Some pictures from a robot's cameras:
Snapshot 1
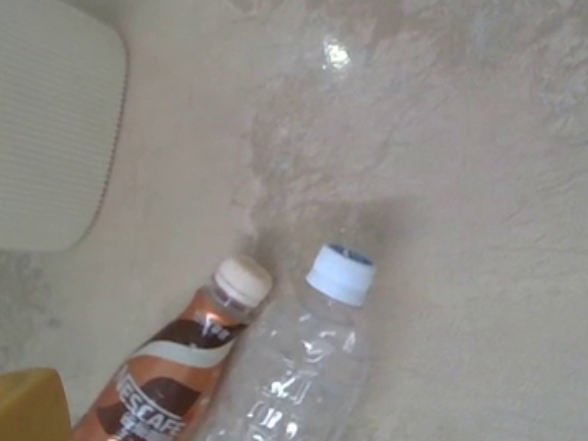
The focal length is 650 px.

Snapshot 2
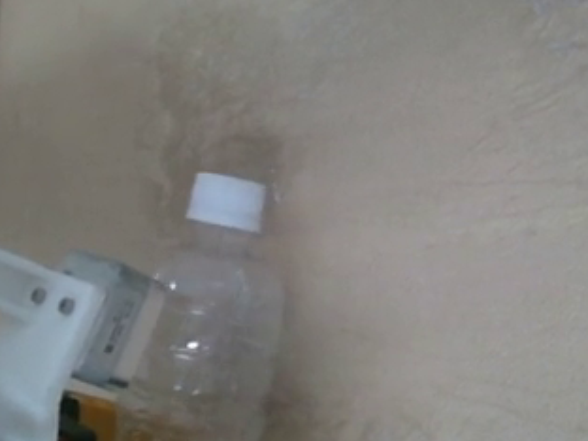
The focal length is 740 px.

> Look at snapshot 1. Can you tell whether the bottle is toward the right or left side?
left
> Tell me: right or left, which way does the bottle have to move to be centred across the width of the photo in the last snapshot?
right
